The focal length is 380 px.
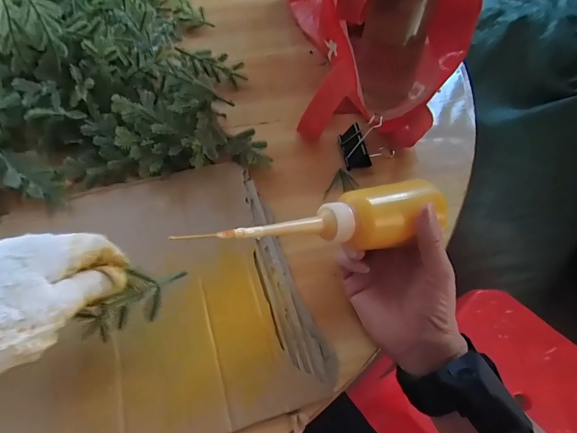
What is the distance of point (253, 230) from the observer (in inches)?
9.48

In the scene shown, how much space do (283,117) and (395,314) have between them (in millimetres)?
284

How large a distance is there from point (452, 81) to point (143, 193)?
1.324ft

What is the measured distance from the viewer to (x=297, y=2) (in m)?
0.581

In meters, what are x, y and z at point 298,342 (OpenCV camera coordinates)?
(0.008, 0.105, 0.317)

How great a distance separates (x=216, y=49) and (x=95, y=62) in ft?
0.637

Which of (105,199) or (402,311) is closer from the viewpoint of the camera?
(402,311)

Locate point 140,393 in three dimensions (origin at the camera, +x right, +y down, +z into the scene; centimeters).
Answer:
(-11.3, 13.5, 28.9)

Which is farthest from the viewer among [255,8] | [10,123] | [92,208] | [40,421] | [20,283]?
[255,8]

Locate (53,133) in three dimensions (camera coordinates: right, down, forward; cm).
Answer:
(-25.2, -8.9, 40.8)

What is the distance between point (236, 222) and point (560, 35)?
0.664 metres

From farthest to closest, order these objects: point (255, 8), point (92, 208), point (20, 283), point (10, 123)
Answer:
point (255, 8), point (10, 123), point (92, 208), point (20, 283)

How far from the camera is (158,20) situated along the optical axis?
21.52 inches

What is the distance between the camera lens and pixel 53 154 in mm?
414

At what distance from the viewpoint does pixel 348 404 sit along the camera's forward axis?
1.816ft

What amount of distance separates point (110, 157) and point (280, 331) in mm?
256

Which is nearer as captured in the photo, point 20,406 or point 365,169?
point 20,406

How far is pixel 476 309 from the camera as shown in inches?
25.96

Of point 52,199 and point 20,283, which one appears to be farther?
point 52,199

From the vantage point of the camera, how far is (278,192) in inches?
16.13

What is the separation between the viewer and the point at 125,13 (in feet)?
1.495

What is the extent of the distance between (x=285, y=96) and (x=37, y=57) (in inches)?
11.23

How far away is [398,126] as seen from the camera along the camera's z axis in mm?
436
